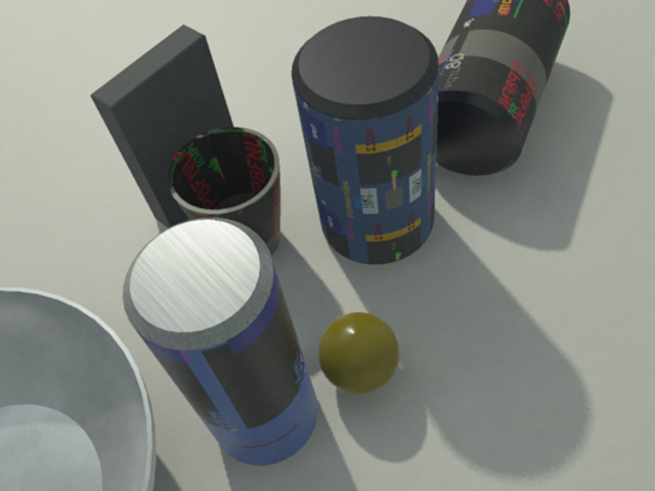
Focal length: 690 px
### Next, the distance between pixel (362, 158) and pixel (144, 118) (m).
0.120

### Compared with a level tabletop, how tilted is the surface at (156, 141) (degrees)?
90

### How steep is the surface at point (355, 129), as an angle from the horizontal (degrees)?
90

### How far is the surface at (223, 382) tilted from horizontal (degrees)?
90

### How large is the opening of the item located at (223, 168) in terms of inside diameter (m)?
0.054

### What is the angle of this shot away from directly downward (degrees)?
35

